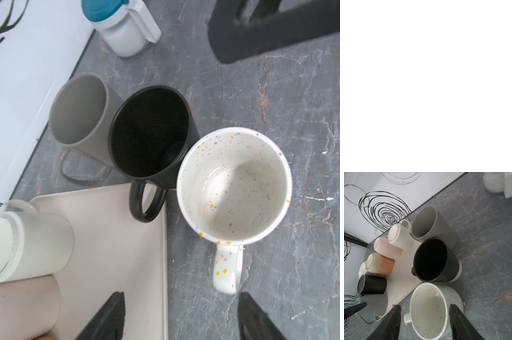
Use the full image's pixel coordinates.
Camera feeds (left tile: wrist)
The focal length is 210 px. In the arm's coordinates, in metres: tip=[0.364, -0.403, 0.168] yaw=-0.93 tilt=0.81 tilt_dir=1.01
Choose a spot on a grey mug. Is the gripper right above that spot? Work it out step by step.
Grey mug: at (79, 110)
Where the gripper would land: (212, 280)
Error right in the picture ~ -0.150 m
Error up in the picture ~ 0.169 m
Picture right, in the arm's axes = (cos(yaw), sin(yaw)) = (cos(-0.93), sin(-0.93)) = (0.598, -0.802)
Picture up, in the arm's axes = (-sin(yaw), cos(yaw)) = (0.802, 0.598)
Move = error right * picture right + error up * picture up = -0.150 * (0.598, -0.802) + 0.169 * (0.802, 0.598) = (0.046, 0.221) m
New position = tip + move = (0.364, -0.403) + (0.046, 0.221) = (0.410, -0.182) m
Length of the move = sqrt(0.046**2 + 0.221**2) = 0.226 m
Lined up (within 0.02 m)? 0.226 >= 0.02, so no
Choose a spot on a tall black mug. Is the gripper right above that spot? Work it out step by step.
Tall black mug: at (150, 130)
Where the gripper would land: (212, 280)
Error right in the picture ~ -0.075 m
Error up in the picture ~ 0.150 m
Picture right, in the arm's axes = (cos(yaw), sin(yaw)) = (cos(-0.93), sin(-0.93)) = (0.598, -0.802)
Picture up, in the arm's axes = (-sin(yaw), cos(yaw)) = (0.802, 0.598)
Move = error right * picture right + error up * picture up = -0.075 * (0.598, -0.802) + 0.150 * (0.802, 0.598) = (0.075, 0.150) m
New position = tip + move = (0.364, -0.403) + (0.075, 0.150) = (0.439, -0.253) m
Length of the move = sqrt(0.075**2 + 0.150**2) = 0.168 m
Lined up (within 0.02 m)? 0.168 >= 0.02, so no
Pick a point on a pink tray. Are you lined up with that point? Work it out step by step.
Pink tray: at (111, 225)
Where the gripper would land: (212, 280)
Error right in the picture ~ -0.165 m
Error up in the picture ~ 0.052 m
Picture right, in the arm's axes = (cos(yaw), sin(yaw)) = (cos(-0.93), sin(-0.93)) = (0.598, -0.802)
Picture up, in the arm's axes = (-sin(yaw), cos(yaw)) = (0.802, 0.598)
Move = error right * picture right + error up * picture up = -0.165 * (0.598, -0.802) + 0.052 * (0.802, 0.598) = (-0.057, 0.163) m
New position = tip + move = (0.364, -0.403) + (-0.057, 0.163) = (0.307, -0.240) m
Length of the move = sqrt((-0.057)**2 + 0.163**2) = 0.173 m
Lined up (within 0.02 m)? 0.173 >= 0.02, so no
